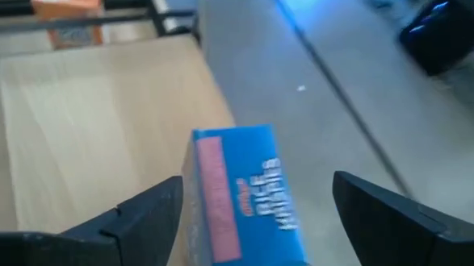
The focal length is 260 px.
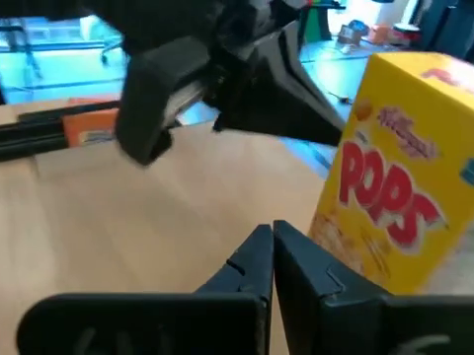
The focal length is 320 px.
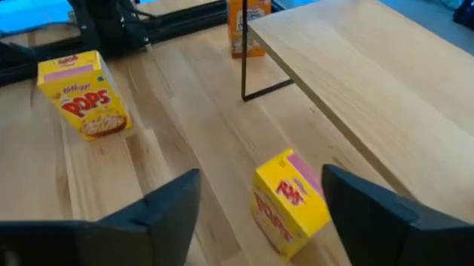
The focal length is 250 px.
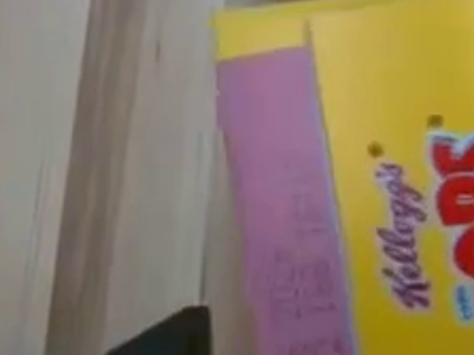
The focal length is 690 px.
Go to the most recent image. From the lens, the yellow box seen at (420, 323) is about 0.08 m away.
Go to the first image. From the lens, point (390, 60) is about 2.15 m away.
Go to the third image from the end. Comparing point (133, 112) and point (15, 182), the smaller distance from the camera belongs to point (133, 112).
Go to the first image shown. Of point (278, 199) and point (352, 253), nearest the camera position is point (278, 199).
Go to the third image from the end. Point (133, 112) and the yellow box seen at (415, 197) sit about 0.11 m from each other.
